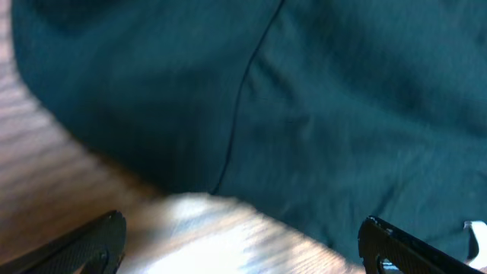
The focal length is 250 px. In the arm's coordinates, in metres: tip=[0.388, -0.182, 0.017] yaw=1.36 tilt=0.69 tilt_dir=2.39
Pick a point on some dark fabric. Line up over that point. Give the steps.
Dark fabric: at (298, 106)
Spot straight below the gripper: (220, 213)
Error right in the image ~ 0.047 m
Error up in the image ~ 0.059 m
Image right, in the arm's axes = (cos(yaw), sin(yaw)) = (cos(1.36), sin(1.36)) = (0.209, 0.978)
Image up, in the arm's axes = (-sin(yaw), cos(yaw)) = (-0.978, 0.209)
Move = error right * image right + error up * image up = 0.047 * (0.209, 0.978) + 0.059 * (-0.978, 0.209) = (-0.048, 0.058) m
Target = tip + move = (0.388, -0.182) + (-0.048, 0.058) = (0.340, -0.124) m
Distance to move = sqrt((-0.048)**2 + 0.058**2) = 0.075 m
Already lined up (within 0.02 m)? 0.075 >= 0.02, so no
